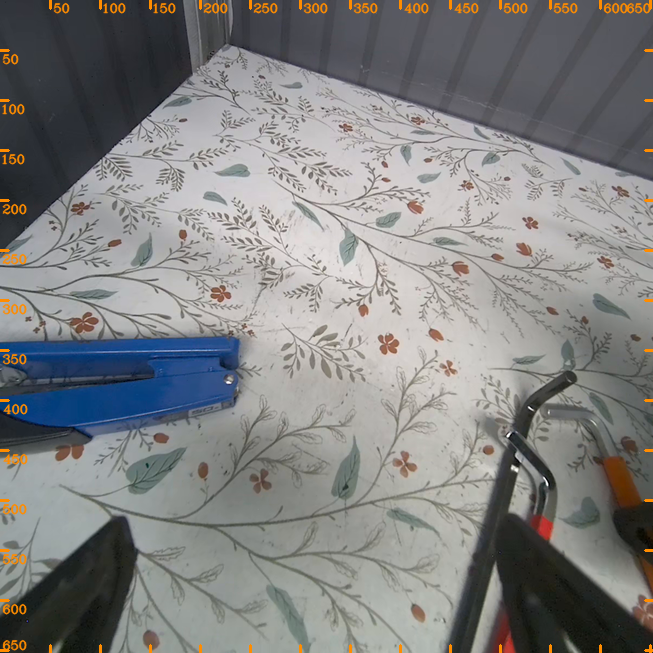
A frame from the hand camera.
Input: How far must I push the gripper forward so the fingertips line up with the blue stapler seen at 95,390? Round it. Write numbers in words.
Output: ten centimetres
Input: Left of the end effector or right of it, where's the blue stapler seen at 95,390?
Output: left
